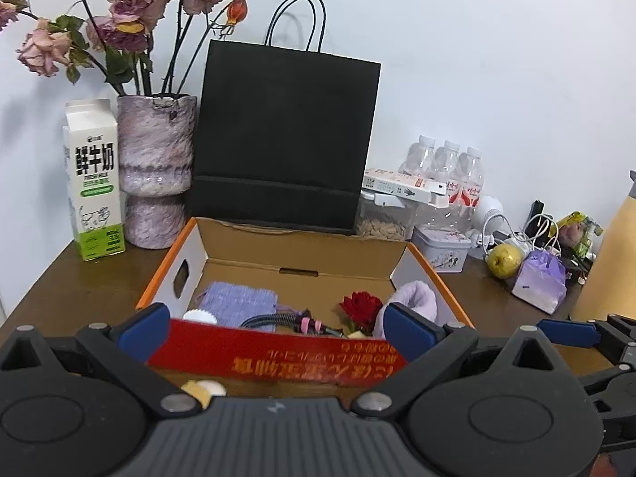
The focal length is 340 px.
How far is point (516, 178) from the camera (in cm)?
64.6
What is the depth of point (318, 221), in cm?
51.4
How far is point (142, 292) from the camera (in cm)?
40.3
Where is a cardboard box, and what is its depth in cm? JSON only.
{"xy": [312, 269], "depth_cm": 49.9}
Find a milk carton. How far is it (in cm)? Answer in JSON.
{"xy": [90, 131], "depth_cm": 38.9}
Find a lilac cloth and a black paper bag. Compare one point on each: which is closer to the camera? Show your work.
Lilac cloth: at (232, 303), depth ≈ 39.4 cm
Black paper bag: at (282, 135), depth ≈ 46.7 cm
Compare the depths: 39.4 < 46.7
Closer: lilac cloth
